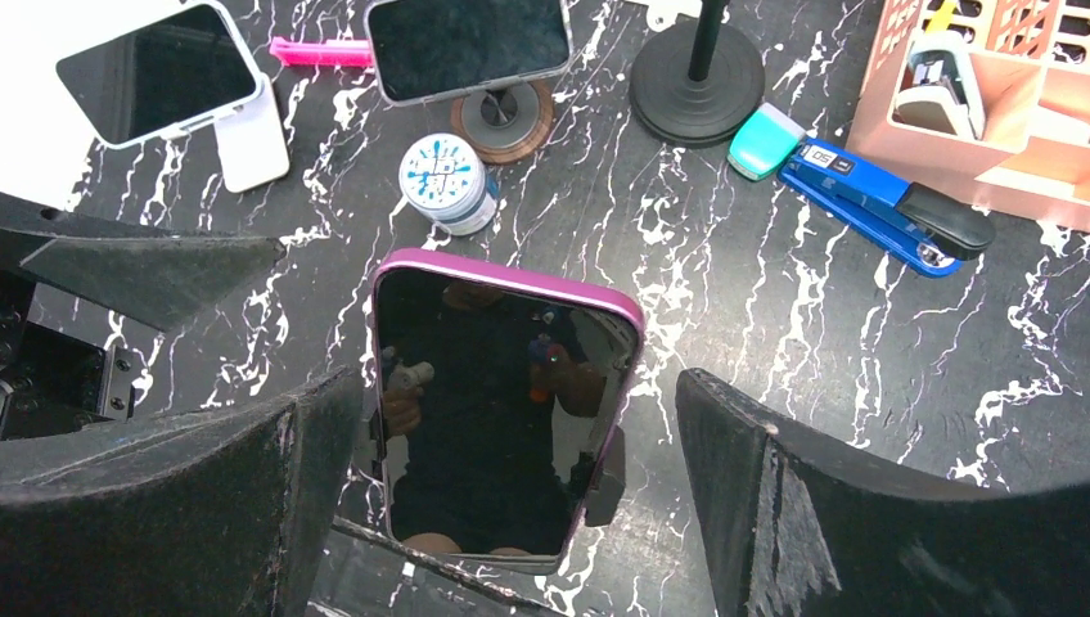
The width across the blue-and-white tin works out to 6.2 cm.
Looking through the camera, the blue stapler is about 39.2 cm away.
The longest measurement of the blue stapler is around 14.3 cm.
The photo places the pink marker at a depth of 51.5 cm.
